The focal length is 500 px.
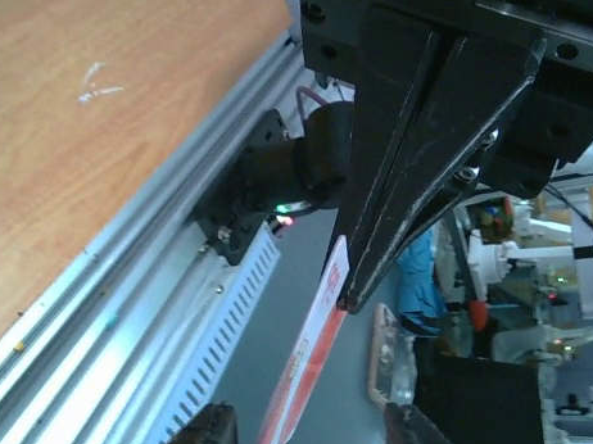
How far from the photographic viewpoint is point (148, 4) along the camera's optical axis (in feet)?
1.409

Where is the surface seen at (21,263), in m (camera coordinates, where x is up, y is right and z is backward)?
(-0.025, -0.162, -0.296)

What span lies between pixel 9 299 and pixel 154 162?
161mm

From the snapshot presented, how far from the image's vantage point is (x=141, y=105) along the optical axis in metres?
0.405

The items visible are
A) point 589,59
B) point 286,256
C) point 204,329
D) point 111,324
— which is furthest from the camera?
point 286,256

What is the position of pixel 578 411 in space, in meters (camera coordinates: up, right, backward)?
(-1.298, 1.933, -3.310)

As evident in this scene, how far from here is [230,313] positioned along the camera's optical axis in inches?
17.89

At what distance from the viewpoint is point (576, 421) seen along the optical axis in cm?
329.4

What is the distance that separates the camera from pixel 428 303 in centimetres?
85.2

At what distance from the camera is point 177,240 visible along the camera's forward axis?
1.363ft

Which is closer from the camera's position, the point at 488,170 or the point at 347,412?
the point at 488,170

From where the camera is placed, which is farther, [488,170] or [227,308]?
[227,308]

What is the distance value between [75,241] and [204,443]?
0.289 meters

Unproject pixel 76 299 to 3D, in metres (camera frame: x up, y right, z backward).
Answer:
(-0.051, -0.144, -0.328)

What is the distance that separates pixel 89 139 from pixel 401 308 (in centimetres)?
61.3

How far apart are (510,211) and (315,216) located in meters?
0.885

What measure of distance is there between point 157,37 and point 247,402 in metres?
0.332

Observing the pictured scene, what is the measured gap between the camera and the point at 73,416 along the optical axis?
30.8 centimetres

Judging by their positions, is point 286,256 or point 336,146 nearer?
point 336,146

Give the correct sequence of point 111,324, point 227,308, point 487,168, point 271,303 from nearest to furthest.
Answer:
point 487,168
point 111,324
point 227,308
point 271,303

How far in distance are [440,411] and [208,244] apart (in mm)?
1143

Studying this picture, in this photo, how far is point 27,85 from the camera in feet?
1.047

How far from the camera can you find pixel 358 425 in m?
0.664
